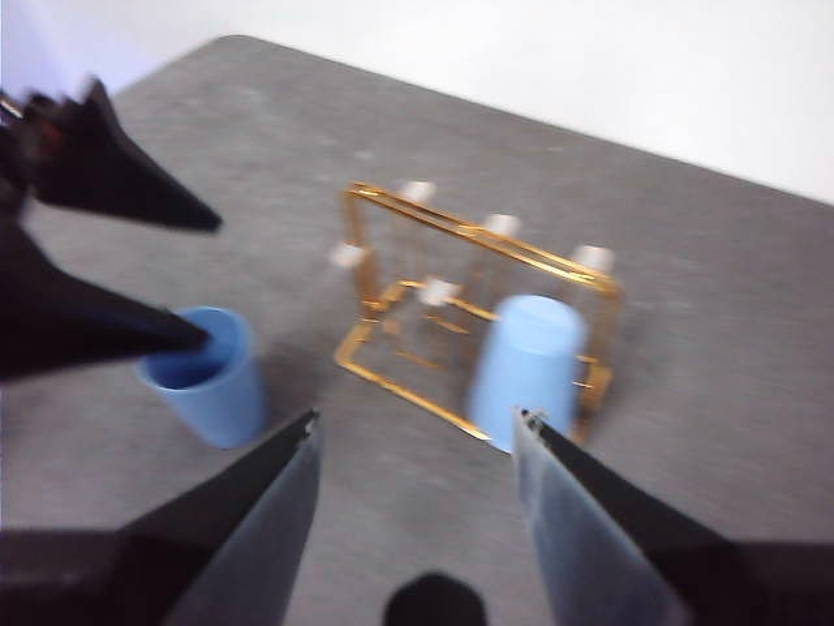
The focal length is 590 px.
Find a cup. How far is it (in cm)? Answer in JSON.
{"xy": [528, 365], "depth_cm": 39.9}
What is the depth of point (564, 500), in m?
0.100
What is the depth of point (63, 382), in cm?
54.7
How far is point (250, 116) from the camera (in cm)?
84.1
